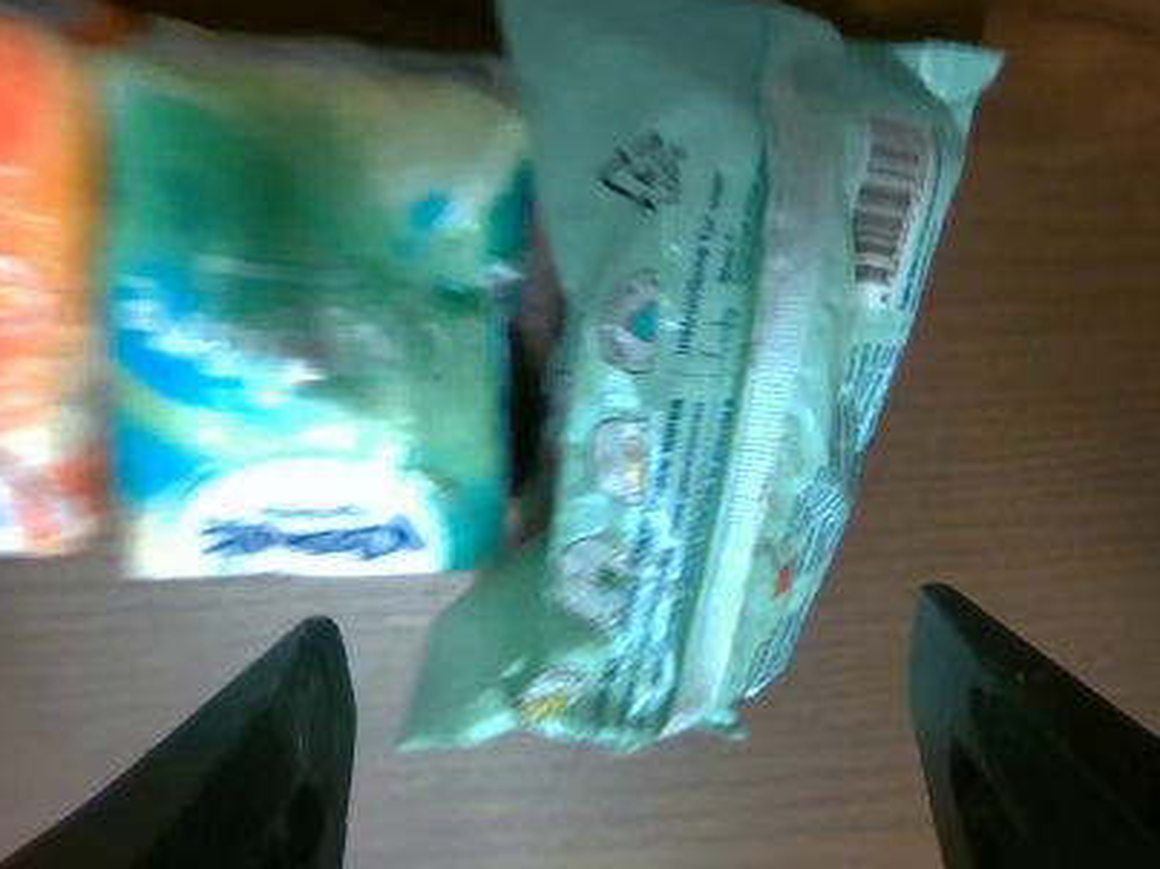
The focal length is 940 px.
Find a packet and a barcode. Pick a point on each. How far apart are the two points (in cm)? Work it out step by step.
Packet: pixel (744, 139), depth ≈ 11.4 cm
Barcode: pixel (896, 174), depth ≈ 13.2 cm
Gap in the image plane ≈ 2.4 cm
Depth gap = 13.2 − 11.4 = 1.8 cm
Straight-line distance = √(gap in the image plane² + depth gap²) = √(2.4² + 1.8²) = 3.0 cm
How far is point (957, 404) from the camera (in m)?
0.17
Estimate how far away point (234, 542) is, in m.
0.12
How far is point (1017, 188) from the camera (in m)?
0.16
